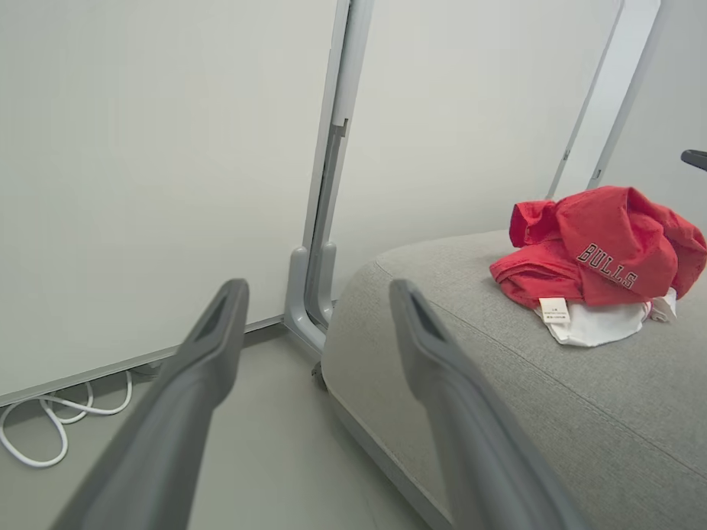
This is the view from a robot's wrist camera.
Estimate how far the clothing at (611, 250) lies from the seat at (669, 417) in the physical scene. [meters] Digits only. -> 0.157
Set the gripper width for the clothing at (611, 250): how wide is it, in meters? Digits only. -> 0.123
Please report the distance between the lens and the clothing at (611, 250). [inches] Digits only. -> 14.5
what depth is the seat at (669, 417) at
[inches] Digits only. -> 11.7
